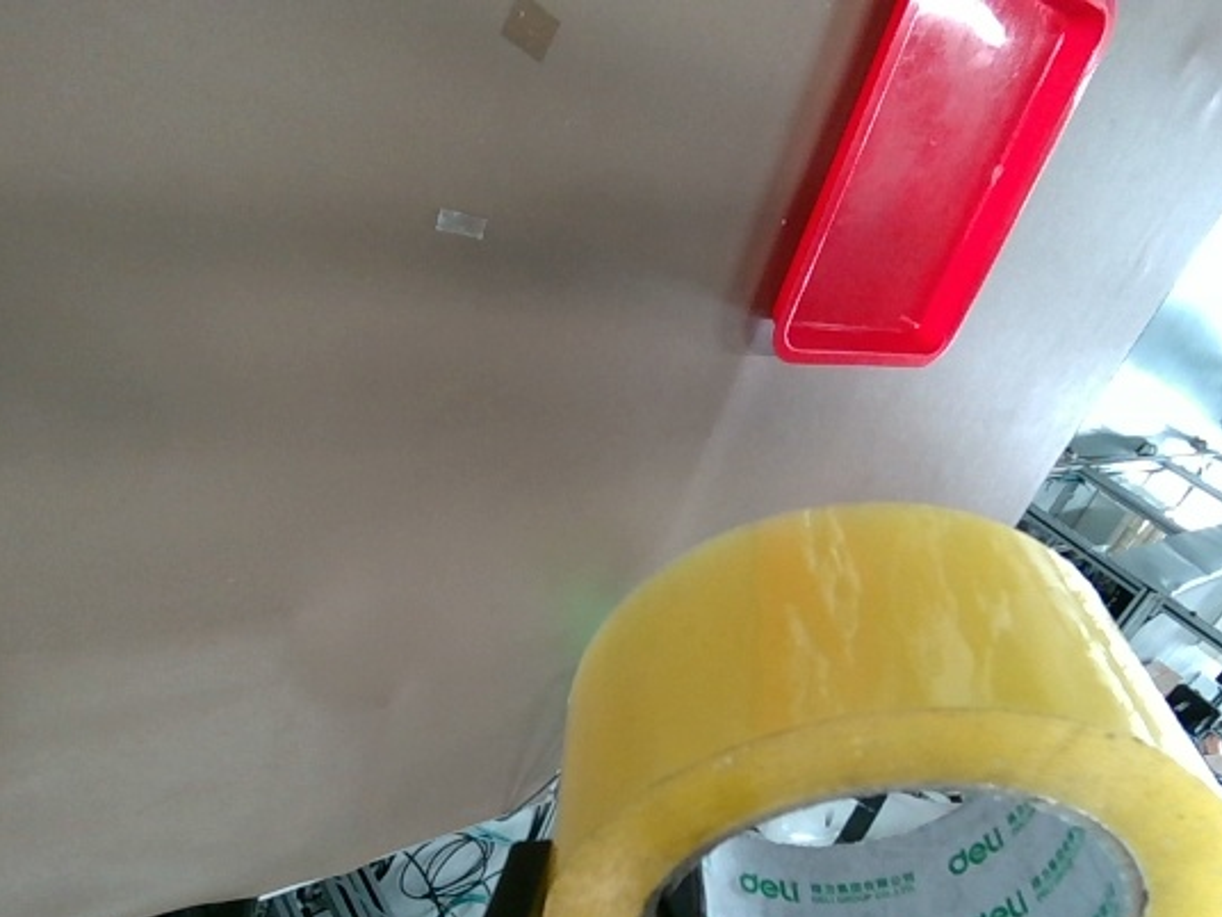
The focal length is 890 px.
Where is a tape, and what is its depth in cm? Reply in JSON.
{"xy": [824, 655], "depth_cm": 11.6}
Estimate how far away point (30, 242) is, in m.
0.399
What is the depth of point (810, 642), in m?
0.119
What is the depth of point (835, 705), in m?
0.110
